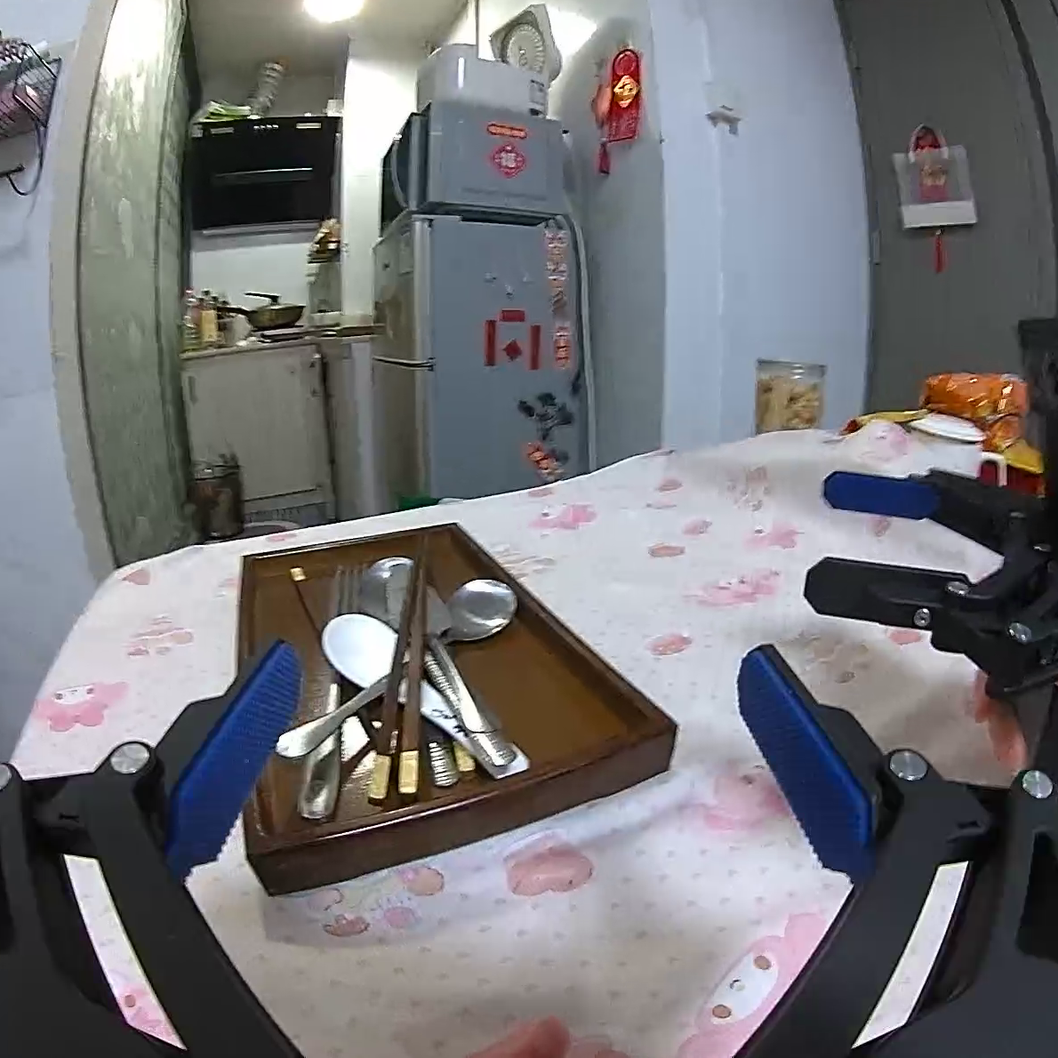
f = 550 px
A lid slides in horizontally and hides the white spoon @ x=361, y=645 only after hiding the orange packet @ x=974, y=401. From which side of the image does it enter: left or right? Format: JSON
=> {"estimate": "right"}
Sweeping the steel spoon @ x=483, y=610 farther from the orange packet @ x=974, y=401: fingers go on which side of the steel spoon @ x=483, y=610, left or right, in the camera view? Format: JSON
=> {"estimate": "right"}
